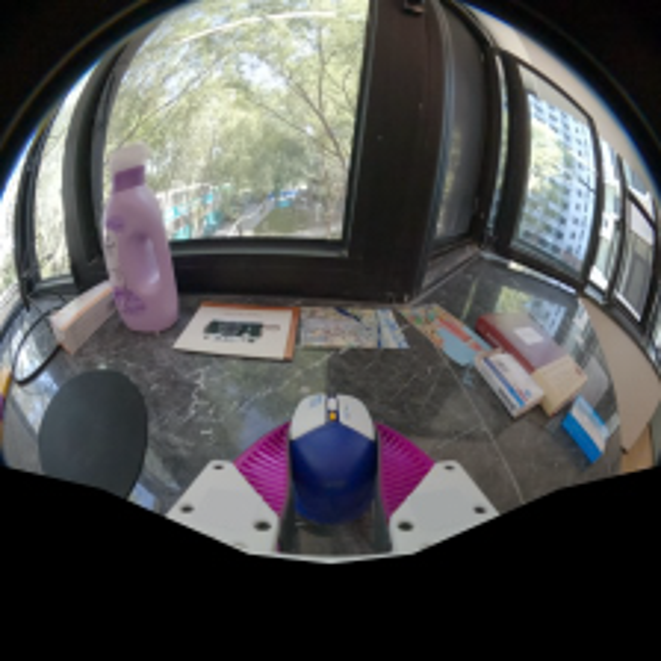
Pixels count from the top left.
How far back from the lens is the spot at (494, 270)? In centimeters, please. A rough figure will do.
approx. 74 centimeters

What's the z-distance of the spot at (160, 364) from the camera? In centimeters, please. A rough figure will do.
approx. 27 centimeters

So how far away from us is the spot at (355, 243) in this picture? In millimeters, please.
approx. 370 millimeters

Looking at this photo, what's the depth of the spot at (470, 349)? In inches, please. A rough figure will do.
approx. 14 inches

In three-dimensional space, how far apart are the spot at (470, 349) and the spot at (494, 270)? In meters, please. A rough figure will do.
approx. 0.57 meters

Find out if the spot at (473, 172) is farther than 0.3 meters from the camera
yes

